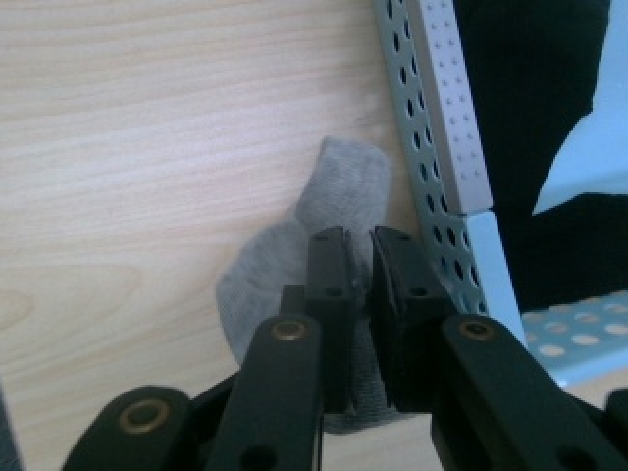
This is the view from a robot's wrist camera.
Question: At what distance from the camera does the point at (95, 287) appear (cm)? Answer in JSON.
Answer: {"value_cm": 19.6}

Question: Point to any basket wall, then give the depth in cm. Answer in JSON.
Answer: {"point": [438, 118], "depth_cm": 13.8}

Question: Find the distance between the point at (207, 159) and the camera. In cm, please. Answer in JSON.
Answer: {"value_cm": 20.2}

